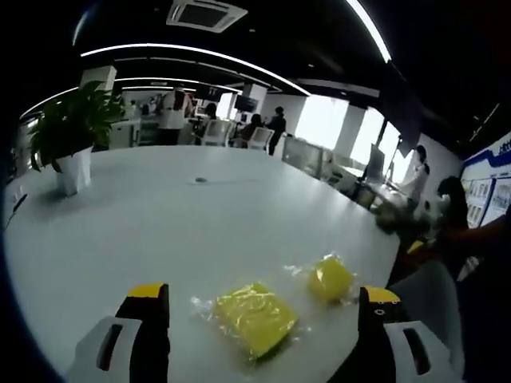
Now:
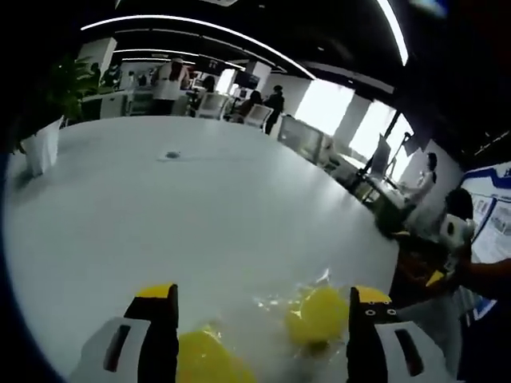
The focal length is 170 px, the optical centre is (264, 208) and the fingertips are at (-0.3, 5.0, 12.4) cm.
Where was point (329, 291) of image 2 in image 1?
[336, 264]
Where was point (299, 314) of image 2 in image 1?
[313, 279]
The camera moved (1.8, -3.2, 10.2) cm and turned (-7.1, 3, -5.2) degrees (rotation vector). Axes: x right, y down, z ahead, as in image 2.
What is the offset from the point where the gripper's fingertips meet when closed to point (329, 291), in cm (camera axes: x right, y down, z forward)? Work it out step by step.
Match in image 1: (336, 264)
Lens distortion: too large to triangulate
Depth by eye ≈ 19.0 cm
Right of the camera ≈ 8.5 cm
Down from the camera ≈ 10.8 cm
From the fingertips = (right, down, depth) - fingertips = (8.5, 10.8, 19.0) - (-0.3, 5.0, 12.4) = (8.8, 5.8, 6.6) cm
Would the fingertips close on that exact spot? no
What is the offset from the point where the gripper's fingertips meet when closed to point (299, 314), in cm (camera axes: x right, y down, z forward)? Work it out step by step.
Match in image 1: (313, 279)
Lens distortion: too large to triangulate
Depth by eye ≈ 16.3 cm
Right of the camera ≈ 4.1 cm
Down from the camera ≈ 12.1 cm
From the fingertips = (right, down, depth) - fingertips = (4.1, 12.1, 16.3) - (-0.3, 5.0, 12.4) = (4.4, 7.1, 3.9) cm
Would the fingertips close on that exact spot? no
